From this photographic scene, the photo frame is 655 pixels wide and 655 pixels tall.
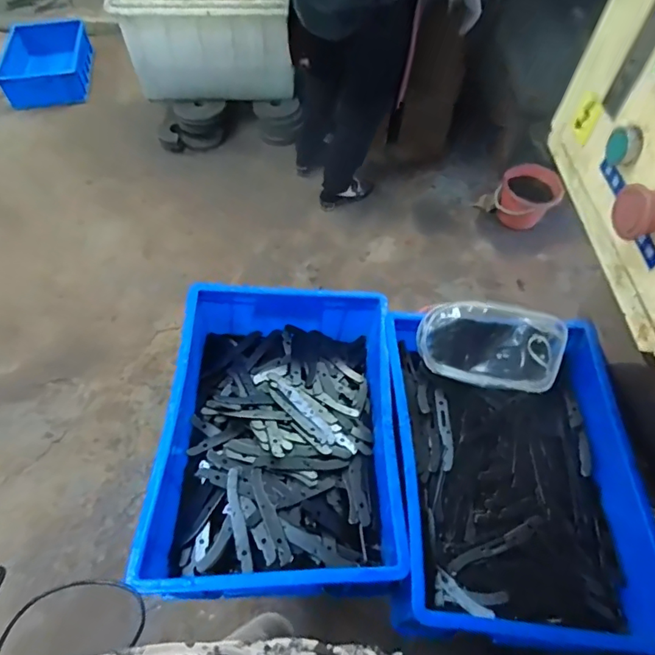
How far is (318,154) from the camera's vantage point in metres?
1.832

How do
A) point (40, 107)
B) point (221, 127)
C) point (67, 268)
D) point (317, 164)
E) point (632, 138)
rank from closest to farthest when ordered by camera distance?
point (632, 138), point (67, 268), point (317, 164), point (221, 127), point (40, 107)

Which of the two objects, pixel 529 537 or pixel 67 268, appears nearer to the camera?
pixel 529 537

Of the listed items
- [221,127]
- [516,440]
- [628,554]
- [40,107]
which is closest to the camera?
[628,554]

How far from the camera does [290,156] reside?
6.341ft

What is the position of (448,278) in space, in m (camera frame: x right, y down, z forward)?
(0.433, -0.177, 1.727)

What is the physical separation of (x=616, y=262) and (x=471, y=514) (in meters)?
0.383

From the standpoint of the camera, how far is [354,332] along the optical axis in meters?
0.788

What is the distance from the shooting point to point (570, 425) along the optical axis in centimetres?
68.1

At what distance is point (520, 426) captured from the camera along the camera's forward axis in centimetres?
68.4

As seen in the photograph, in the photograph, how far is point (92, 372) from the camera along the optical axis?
4.685 feet

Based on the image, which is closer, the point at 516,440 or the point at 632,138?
the point at 632,138

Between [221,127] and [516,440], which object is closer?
[516,440]

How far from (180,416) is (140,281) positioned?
3.861 ft

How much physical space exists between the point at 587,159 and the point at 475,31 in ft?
5.807

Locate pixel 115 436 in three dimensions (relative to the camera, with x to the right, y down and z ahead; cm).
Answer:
(-56.8, 29.2, 128.8)

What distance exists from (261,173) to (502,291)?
3.367 feet

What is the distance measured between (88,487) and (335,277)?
1.039m

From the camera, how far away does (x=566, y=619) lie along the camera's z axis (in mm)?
552

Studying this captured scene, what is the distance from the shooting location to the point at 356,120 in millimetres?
1710

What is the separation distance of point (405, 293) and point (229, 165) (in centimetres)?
89.0

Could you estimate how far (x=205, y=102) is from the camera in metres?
1.967

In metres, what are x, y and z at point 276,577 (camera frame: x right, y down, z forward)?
(-0.054, 0.264, 0.507)
